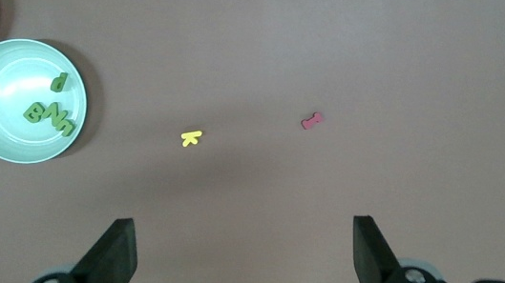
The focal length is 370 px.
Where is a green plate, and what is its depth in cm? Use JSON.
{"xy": [10, 77], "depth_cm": 59.4}
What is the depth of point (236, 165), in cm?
61.6
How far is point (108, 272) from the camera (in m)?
0.12
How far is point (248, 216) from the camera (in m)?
0.62
